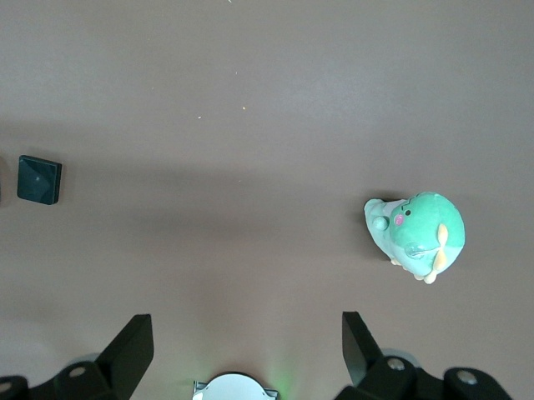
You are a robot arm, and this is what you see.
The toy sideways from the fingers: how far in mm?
right 225mm
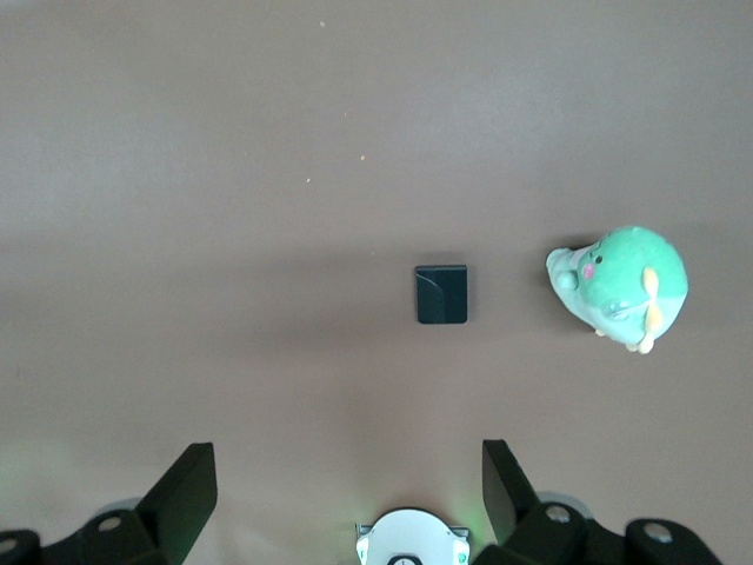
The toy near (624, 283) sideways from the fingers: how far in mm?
right 259mm
